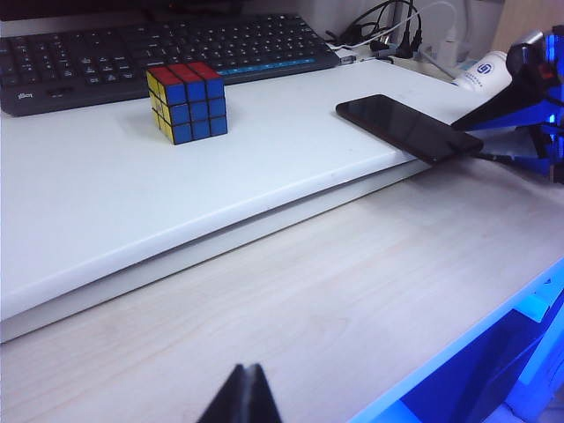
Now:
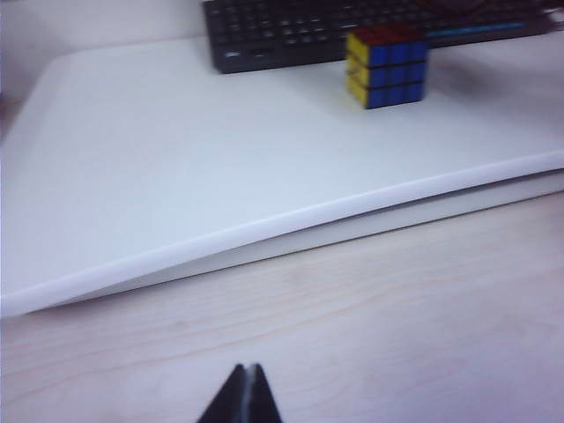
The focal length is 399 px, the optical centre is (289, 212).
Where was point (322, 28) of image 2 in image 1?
[126, 66]
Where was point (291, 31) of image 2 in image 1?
[92, 69]
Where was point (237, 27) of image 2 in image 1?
[30, 67]
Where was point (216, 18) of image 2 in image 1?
[4, 58]
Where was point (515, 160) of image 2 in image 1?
[305, 181]
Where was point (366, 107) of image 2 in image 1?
[174, 142]
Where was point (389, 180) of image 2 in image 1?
[196, 212]
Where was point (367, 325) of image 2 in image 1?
[186, 359]
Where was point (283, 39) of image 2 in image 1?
[84, 78]
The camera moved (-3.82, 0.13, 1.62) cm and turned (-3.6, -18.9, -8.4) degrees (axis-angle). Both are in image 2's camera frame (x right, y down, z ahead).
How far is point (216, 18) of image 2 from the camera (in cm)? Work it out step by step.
Same point in image 1: (4, 58)
Lens distortion: small
Without the rotation = (4, 58) rotated by (3.6, 18.9, 8.4) degrees = (187, 27)
Disparity in x = 187 - 216 = -29 px
Pixels from centre = 187 - 289 = -102 px
Depth = (focal length × move right - pixels from centre × move ahead) / disparity = (399 × (-3.82) - (-102) × 1.62) / (-29) = (-1524.18 - (-165.24)) / (-29) = -1358.94 / (-29) = 46.9 cm
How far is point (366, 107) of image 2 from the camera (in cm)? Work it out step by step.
Same point in image 1: (174, 142)
Lens distortion: small
Without the rotation = (174, 142) rotated by (3.6, 18.9, 8.4) degrees = (321, 112)
Disparity in x = 321 - 366 = -45 px
Pixels from centre = 321 - 289 = 32 px
Depth = (focal length × move right - pixels from centre × move ahead) / disparity = (399 × (-3.82) - 32 × 1.62) / (-45) = (-1524.18 - 51.84) / (-45) = -1576.02 / (-45) = 35.0 cm
